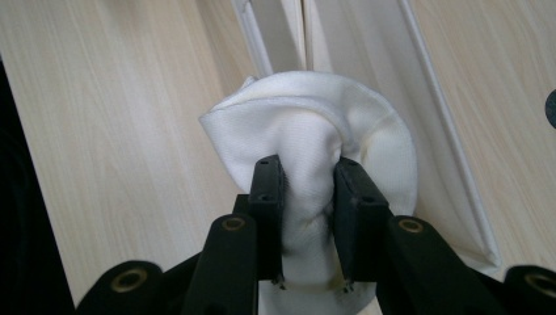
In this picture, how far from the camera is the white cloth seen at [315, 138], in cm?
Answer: 9.3
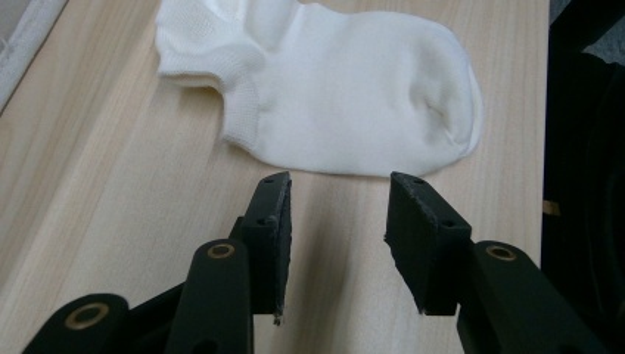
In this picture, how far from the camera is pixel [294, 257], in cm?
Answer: 13.1
